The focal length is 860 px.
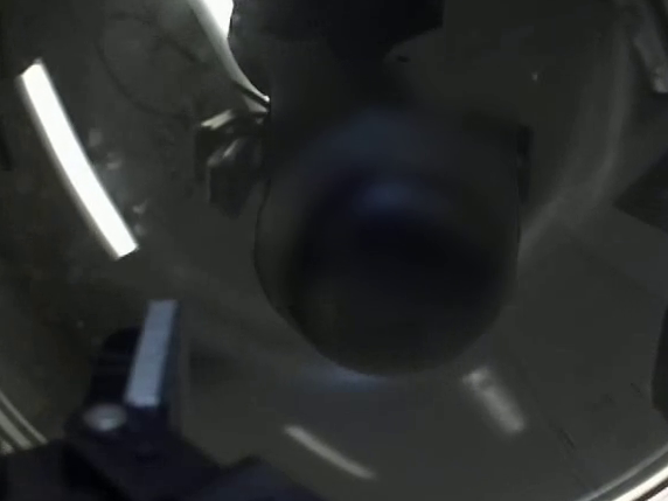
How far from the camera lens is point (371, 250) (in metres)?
0.169

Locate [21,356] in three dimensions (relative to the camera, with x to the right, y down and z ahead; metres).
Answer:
(-0.093, 0.032, 0.249)

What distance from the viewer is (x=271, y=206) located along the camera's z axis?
18.4 cm

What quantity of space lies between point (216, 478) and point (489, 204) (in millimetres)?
96

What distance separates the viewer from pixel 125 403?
11.9 centimetres

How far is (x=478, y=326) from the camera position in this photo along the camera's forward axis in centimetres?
18.1

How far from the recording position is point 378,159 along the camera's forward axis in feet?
0.568

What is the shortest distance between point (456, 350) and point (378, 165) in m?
0.042

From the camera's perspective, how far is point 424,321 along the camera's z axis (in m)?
0.175

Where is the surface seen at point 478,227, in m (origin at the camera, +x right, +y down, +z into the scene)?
(0.028, -0.005, 0.172)

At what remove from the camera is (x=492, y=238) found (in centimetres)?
17.4

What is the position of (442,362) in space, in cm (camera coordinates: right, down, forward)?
(2.2, 2.3, 18.2)

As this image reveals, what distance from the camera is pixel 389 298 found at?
172mm

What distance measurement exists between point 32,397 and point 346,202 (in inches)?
5.18

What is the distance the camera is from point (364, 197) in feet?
0.558
